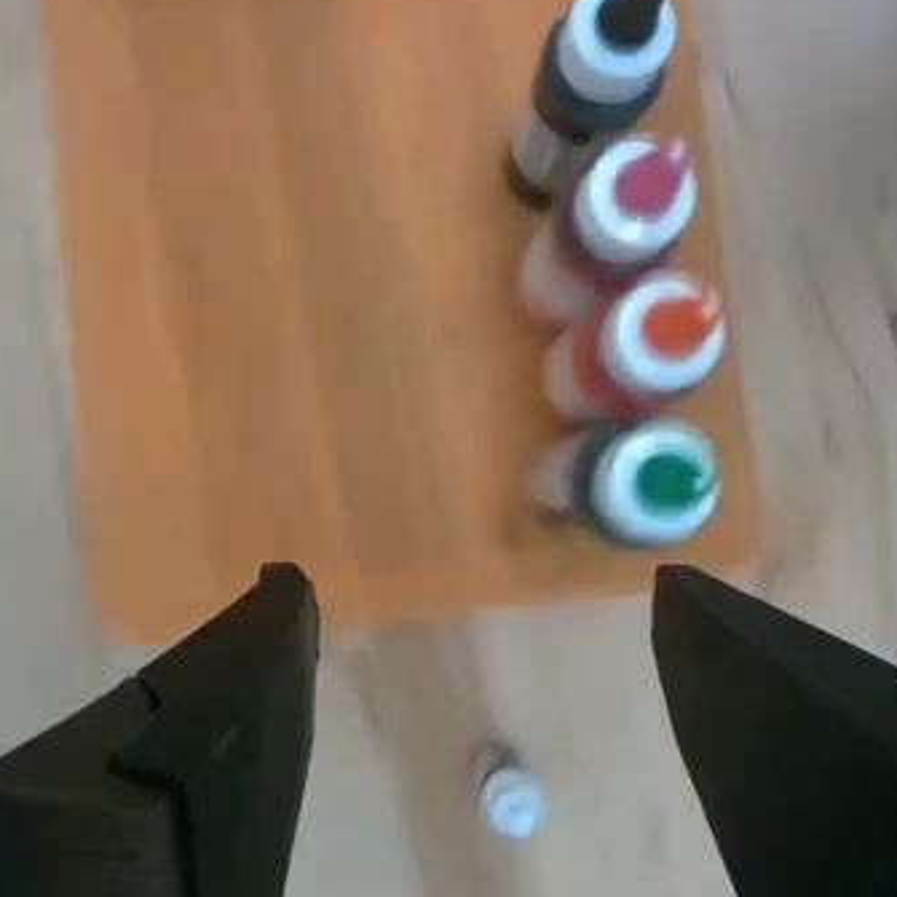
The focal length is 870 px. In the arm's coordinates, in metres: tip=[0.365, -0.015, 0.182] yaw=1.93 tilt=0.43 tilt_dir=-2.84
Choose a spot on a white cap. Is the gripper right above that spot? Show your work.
White cap: at (635, 196)
Where the gripper would land: (421, 538)
Error right in the picture ≈ 0.047 m
Error up in the picture ≈ 0.084 m
Picture right, in the arm's axes = (cos(yaw), sin(yaw)) = (cos(1.93), sin(1.93)) = (-0.352, 0.936)
Picture up, in the arm's axes = (-sin(yaw), cos(yaw)) = (-0.936, -0.352)
Move = error right × picture right + error up × picture up = 0.047 × (-0.352, 0.936) + 0.084 × (-0.936, -0.352) = (-0.095, 0.014) m
New position = tip + move = (0.365, -0.015) + (-0.095, 0.014) = (0.270, -0.001) m
Distance to move = √((-0.095)² + 0.014²) = 0.096 m
Lined up (within 0.02 m)? 0.096 ≥ 0.02, so no
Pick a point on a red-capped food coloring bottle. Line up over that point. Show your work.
Red-capped food coloring bottle: at (643, 349)
Where the gripper would land: (421, 538)
Error right in the picture ≈ 0.049 m
Error up in the picture ≈ 0.049 m
Picture right, in the arm's axes = (cos(yaw), sin(yaw)) = (cos(1.93), sin(1.93)) = (-0.352, 0.936)
Picture up, in the arm's axes = (-sin(yaw), cos(yaw)) = (-0.936, -0.352)
Move = error right × picture right + error up × picture up = 0.049 × (-0.352, 0.936) + 0.049 × (-0.936, -0.352) = (-0.063, 0.029) m
New position = tip + move = (0.365, -0.015) + (-0.063, 0.029) = (0.302, 0.014) m
Distance to move = √((-0.063)² + 0.029²) = 0.069 m
Lined up to begin with (within 0.02 m)? 0.069 ≥ 0.02, so no
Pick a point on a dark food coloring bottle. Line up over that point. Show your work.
Dark food coloring bottle: at (611, 38)
Where the gripper would land: (421, 538)
Error right in the picture ≈ 0.043 m
Error up in the picture ≈ 0.125 m
Picture right, in the arm's axes = (cos(yaw), sin(yaw)) = (cos(1.93), sin(1.93)) = (-0.352, 0.936)
Picture up, in the arm's axes = (-sin(yaw), cos(yaw)) = (-0.936, -0.352)
Move = error right × picture right + error up × picture up = 0.043 × (-0.352, 0.936) + 0.125 × (-0.936, -0.352) = (-0.132, -0.004) m
New position = tip + move = (0.365, -0.015) + (-0.132, -0.004) = (0.233, -0.019) m
Distance to move = √((-0.132)² + (-0.004)²) = 0.132 m
Lined up to begin with (within 0.02 m)? 0.132 ≥ 0.02, so no
